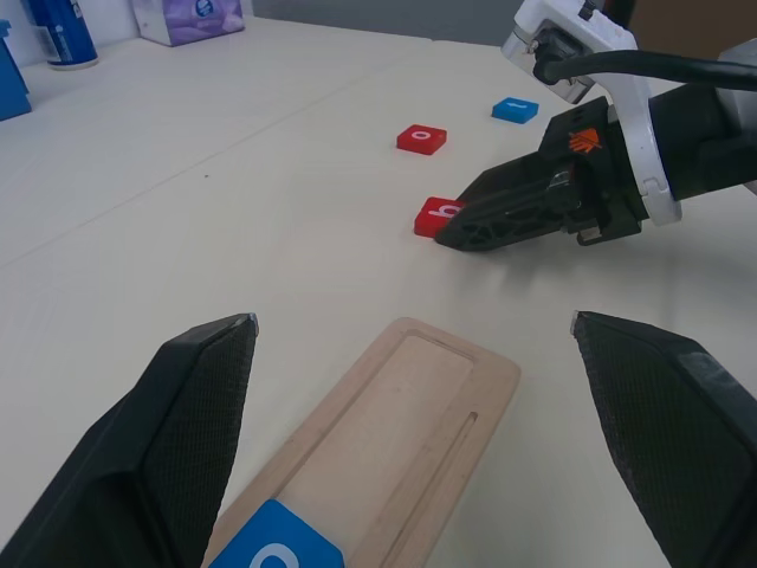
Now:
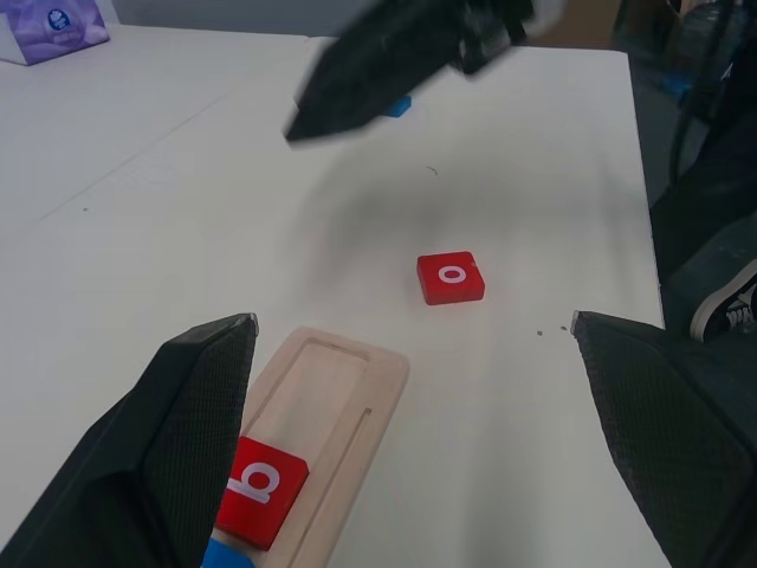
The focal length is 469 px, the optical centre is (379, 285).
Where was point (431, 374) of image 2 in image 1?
[544, 389]
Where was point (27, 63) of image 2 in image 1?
[171, 44]
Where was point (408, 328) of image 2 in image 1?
[521, 336]
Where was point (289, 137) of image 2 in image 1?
moved
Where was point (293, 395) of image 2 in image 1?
[393, 385]
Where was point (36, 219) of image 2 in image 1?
[161, 179]
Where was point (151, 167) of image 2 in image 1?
[271, 144]
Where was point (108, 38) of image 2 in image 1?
[243, 28]
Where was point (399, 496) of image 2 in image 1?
[500, 515]
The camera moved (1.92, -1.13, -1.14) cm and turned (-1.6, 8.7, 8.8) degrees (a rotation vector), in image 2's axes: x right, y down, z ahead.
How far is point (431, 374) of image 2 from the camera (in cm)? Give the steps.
In image 1: (544, 389)
Lens distortion: small
Corrected for the turn = (544, 389) rotated by (1.6, -8.7, -8.8) degrees = (479, 351)
Parallax in x = 479 - 431 = 48 px
Pixels from centre = 479 - 379 = 100 px
Depth = (focal length · move right - pixels from centre · move ahead) / parallax = (469 · 1.92 - 100 · (-1.14)) / 48 = (900.48 - (-114)) / 48 = 1014.48 / 48 = 21.1 cm
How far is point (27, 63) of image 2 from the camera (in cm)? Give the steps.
In image 1: (171, 44)
Lens distortion: small
Corrected for the turn = (171, 44) rotated by (1.6, -8.7, -8.8) degrees = (34, 48)
Parallax in y = 48 - 63 = -15 px
Pixels from centre = 48 - 285 = -237 px
Depth = (focal length · move down - pixels from centre · move ahead) / parallax = (469 · (-1.13) - (-237) · (-1.14)) / (-15) = (-529.97 - 270.18) / (-15) = -800.15 / (-15) = 53.3 cm
